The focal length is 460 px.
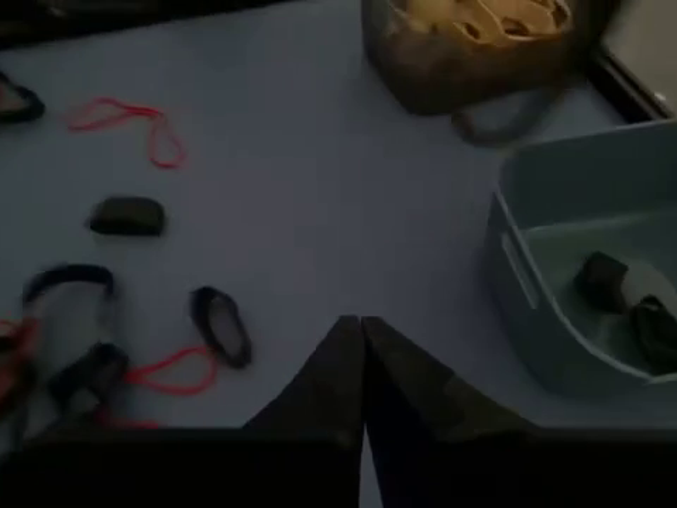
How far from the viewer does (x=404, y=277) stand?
31.7cm

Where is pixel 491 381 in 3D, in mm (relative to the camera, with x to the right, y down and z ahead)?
(91, 76, 276)

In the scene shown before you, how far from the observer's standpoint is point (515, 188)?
0.294m

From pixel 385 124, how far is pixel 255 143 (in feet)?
0.373

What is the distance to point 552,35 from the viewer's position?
15.16 inches

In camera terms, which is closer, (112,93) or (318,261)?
(318,261)

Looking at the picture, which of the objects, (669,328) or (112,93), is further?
(112,93)

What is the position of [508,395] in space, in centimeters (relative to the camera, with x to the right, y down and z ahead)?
(9.9, 8.3, 27.1)

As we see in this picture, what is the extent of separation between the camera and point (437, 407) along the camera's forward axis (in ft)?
0.210

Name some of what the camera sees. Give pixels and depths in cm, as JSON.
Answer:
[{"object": "dark grey basket", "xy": [471, 51], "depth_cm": 38.3}]

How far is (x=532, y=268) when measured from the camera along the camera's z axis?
0.228 metres

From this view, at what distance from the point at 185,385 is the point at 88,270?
0.108 m

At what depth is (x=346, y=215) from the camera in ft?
1.138

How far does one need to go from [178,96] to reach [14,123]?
15.1 cm

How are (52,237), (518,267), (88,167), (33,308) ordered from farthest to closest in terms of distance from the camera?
(88,167)
(52,237)
(33,308)
(518,267)

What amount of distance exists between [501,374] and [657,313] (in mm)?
103

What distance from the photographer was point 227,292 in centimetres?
31.0

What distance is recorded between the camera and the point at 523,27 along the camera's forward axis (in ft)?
1.274
